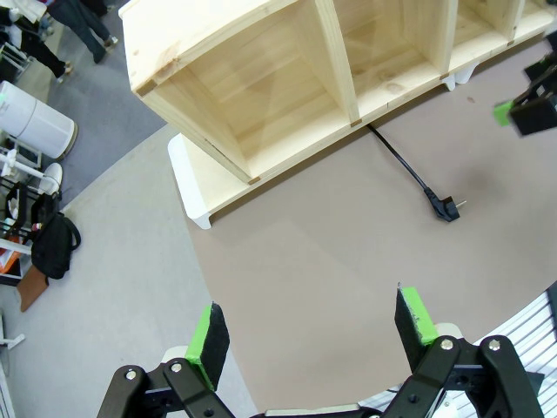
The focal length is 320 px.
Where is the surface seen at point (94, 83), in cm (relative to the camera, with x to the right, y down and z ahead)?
(-164.4, -116.6, 231.5)

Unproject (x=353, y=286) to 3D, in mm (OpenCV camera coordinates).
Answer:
(119, 114, 481)

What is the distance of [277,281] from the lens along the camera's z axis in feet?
1.71

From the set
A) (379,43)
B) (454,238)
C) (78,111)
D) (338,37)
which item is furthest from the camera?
(78,111)

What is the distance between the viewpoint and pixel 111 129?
2025 millimetres

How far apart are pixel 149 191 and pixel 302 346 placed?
1.51m

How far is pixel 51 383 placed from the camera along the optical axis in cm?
165.5

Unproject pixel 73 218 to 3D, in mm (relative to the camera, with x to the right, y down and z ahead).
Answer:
(-1464, 31, 1926)

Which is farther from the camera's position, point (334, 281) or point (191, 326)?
point (191, 326)

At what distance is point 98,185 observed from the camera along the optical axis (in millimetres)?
1904

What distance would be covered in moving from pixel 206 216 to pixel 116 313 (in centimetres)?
143.6

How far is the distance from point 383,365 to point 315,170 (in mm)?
347

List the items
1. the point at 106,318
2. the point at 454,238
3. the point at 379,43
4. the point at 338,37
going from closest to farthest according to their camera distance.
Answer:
the point at 338,37
the point at 454,238
the point at 379,43
the point at 106,318

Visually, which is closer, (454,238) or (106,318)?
(454,238)

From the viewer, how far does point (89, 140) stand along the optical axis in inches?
82.79

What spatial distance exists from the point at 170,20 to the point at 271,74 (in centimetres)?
29.7

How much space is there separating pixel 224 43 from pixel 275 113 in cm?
15.0

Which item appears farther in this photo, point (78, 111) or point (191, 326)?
point (78, 111)

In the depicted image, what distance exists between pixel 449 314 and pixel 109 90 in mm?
2681

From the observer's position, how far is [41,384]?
1.70m

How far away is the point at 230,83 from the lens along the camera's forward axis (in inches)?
21.05

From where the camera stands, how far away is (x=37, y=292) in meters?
1.88

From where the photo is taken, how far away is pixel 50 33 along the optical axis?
3.19m
